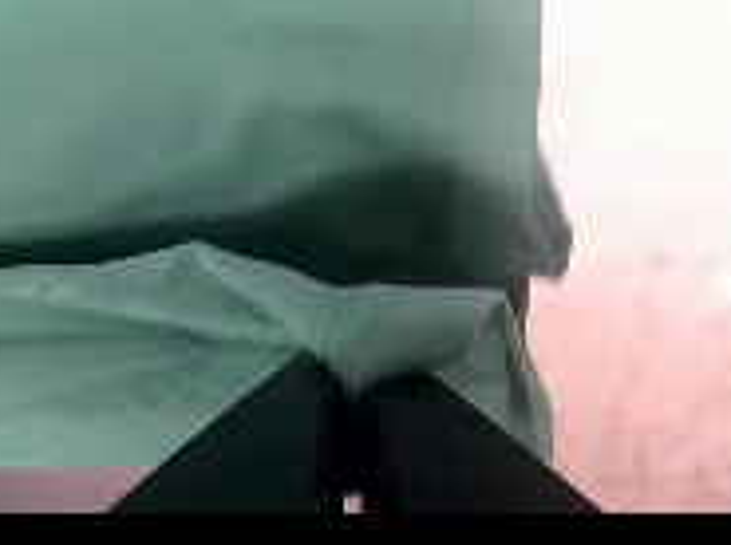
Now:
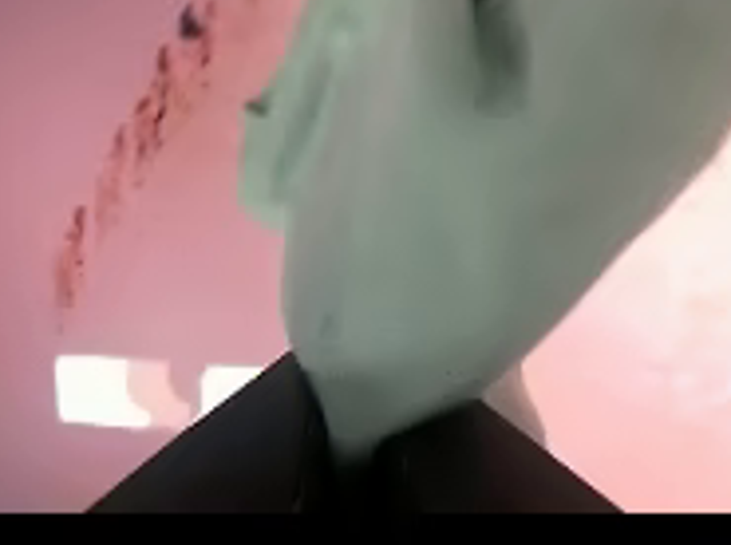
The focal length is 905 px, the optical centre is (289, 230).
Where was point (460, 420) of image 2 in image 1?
on the gripper
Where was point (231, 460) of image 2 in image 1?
on the gripper
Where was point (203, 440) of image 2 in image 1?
on the gripper
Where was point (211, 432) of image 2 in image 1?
on the gripper
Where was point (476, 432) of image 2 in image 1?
on the gripper
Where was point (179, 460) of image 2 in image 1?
on the gripper
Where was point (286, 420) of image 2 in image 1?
on the gripper
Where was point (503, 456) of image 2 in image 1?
on the gripper
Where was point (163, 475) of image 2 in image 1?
on the gripper
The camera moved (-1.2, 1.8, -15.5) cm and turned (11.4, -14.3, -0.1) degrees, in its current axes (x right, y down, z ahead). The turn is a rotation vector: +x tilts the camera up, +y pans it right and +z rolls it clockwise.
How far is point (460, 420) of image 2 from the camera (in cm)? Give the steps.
Same point in image 1: it moves with the camera, so can't triangulate
Depth ≈ 12.6 cm
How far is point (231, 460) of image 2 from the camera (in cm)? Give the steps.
Same point in image 1: it moves with the camera, so can't triangulate
Depth ≈ 11.1 cm
